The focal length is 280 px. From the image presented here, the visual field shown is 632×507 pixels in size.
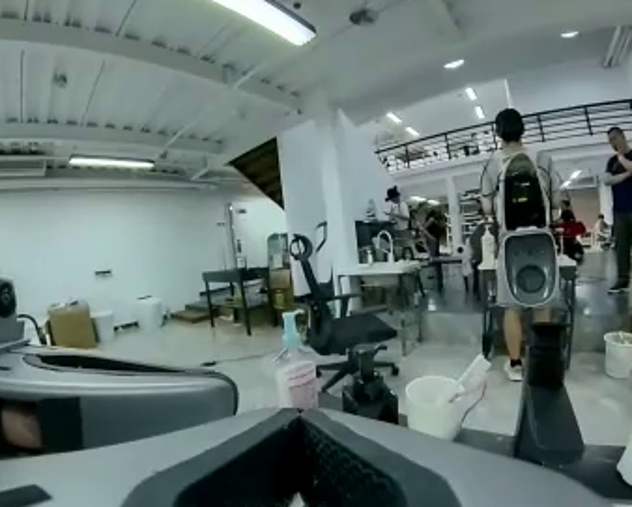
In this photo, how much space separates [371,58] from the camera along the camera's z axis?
2.587 meters

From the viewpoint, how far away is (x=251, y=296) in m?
4.020

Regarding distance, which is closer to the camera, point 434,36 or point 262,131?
point 434,36

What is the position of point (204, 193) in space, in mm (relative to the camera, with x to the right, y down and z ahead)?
(-2300, -1265, 5590)

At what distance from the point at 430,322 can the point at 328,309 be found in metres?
1.356

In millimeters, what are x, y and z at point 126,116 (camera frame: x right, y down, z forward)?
(-2289, -1703, 2885)

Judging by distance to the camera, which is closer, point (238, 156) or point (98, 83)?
point (98, 83)

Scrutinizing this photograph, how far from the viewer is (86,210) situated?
3.944 m

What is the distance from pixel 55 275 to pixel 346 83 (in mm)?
5001

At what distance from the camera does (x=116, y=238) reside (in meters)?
4.306

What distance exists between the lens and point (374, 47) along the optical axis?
239.3 cm

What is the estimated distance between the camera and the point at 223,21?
1853mm

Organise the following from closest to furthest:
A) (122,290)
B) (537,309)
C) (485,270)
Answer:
1. (537,309)
2. (485,270)
3. (122,290)

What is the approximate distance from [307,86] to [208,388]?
3590 mm

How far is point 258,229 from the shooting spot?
18.673 ft

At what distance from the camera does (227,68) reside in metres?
2.470

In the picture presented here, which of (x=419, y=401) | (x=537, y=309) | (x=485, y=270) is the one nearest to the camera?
(x=419, y=401)

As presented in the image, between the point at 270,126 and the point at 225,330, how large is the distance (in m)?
2.882

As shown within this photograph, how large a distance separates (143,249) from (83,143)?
7.499ft

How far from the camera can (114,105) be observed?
2.576 m

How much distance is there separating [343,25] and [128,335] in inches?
192.57

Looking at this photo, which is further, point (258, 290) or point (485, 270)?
point (258, 290)

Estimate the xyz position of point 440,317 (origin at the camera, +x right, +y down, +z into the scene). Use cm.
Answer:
(119.3, 59.7, 255.3)
